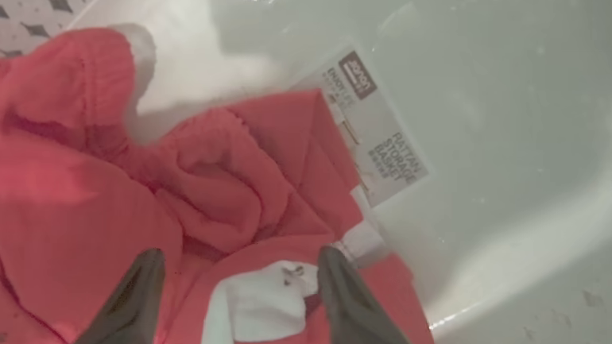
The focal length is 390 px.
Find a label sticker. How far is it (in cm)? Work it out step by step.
Position in the image: (388, 161)
Edge pixels: (322, 64), (404, 188)
Size in the image = sqrt((404 - 322)^2 + (188 - 64)^2) = 149 px
Real size ≈ 6.2 cm
Depth = focal length * real size / size in the image = 390 * 6.2 / 149 = 16.2 cm
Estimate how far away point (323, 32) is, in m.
0.15
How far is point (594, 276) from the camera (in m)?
0.15
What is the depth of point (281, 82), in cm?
16.2
